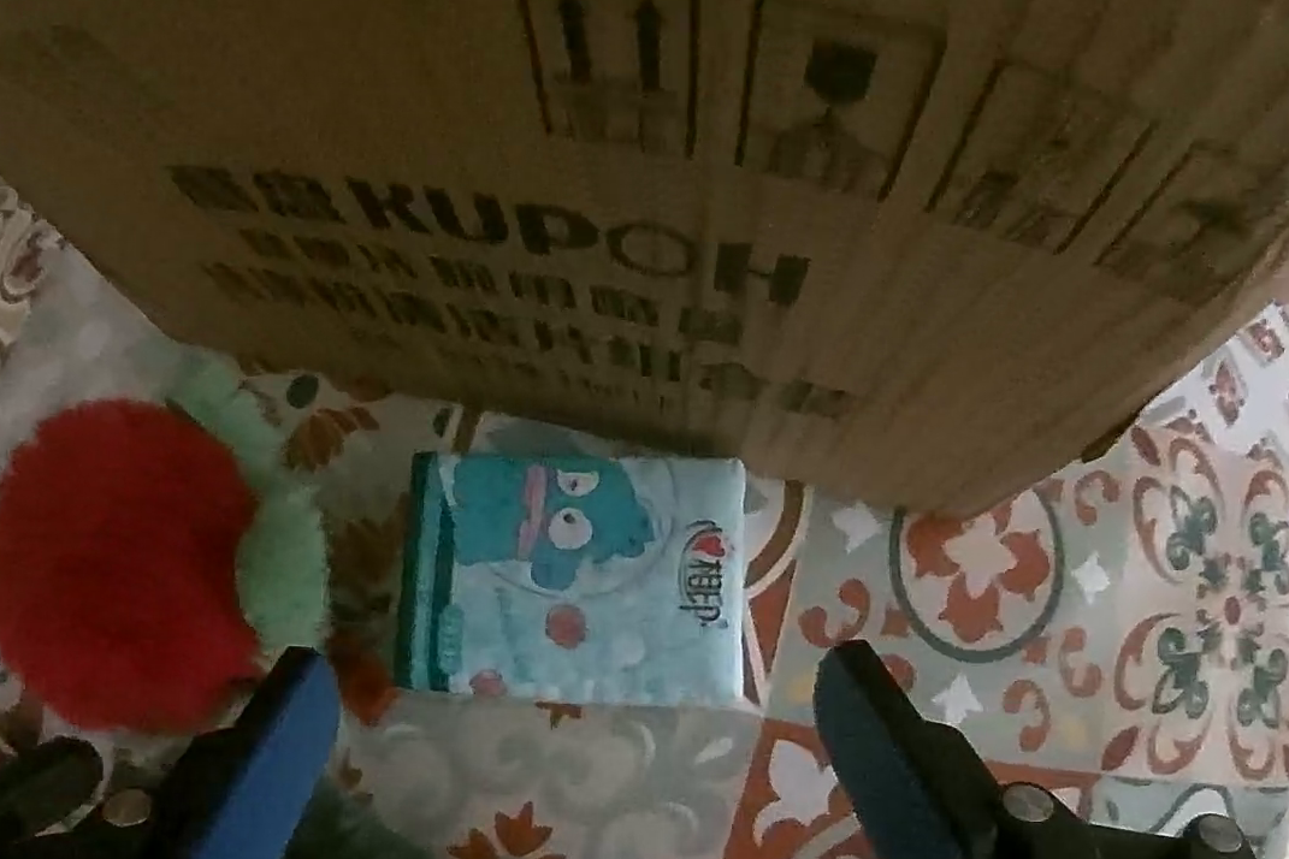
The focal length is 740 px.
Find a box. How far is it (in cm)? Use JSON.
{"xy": [551, 579], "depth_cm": 14.6}
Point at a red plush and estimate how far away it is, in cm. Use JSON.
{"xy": [111, 605], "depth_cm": 12.0}
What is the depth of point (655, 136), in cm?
7.3
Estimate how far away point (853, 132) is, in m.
0.06
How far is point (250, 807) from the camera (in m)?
0.08
